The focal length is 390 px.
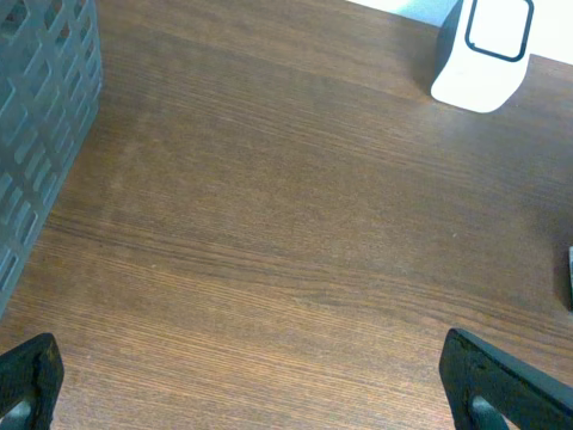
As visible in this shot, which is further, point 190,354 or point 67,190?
point 67,190

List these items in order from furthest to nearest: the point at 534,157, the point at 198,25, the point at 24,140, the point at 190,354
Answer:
1. the point at 534,157
2. the point at 198,25
3. the point at 190,354
4. the point at 24,140

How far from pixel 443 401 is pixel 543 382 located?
33.4cm

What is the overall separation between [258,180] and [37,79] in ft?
0.727

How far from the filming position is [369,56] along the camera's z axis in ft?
1.686

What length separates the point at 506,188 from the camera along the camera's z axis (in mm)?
477

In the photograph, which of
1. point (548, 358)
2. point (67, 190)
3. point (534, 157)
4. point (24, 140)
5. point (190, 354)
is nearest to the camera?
point (24, 140)

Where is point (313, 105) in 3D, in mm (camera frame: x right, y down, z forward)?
(31, -129, 463)

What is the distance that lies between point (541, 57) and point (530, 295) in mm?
365

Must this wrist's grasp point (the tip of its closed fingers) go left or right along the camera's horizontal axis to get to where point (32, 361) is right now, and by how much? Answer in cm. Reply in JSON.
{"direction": "left", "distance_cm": 4.6}

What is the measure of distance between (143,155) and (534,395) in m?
0.384

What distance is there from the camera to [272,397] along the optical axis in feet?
1.084

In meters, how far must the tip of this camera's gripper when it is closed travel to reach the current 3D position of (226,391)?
0.260

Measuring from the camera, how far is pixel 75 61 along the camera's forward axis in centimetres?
28.8

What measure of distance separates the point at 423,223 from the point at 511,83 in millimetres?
203

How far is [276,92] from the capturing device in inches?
18.09

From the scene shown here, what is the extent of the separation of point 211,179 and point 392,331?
23.1 centimetres

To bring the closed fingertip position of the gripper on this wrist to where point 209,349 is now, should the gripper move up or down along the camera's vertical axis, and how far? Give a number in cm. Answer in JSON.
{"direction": "down", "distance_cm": 8.3}

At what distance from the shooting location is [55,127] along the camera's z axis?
0.943 feet

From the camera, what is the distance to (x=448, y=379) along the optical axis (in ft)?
0.316

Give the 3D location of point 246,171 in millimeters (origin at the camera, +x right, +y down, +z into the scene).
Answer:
(-43, -46, 410)

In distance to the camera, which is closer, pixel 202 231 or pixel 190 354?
pixel 190 354

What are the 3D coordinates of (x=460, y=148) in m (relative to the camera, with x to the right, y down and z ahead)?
(0.208, -0.080, 0.486)

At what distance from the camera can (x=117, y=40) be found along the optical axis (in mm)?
441

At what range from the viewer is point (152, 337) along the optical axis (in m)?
0.327

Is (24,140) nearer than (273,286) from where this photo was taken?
Yes

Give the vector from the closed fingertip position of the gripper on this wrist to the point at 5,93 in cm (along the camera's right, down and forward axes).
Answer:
(-15.0, -10.3, 11.1)
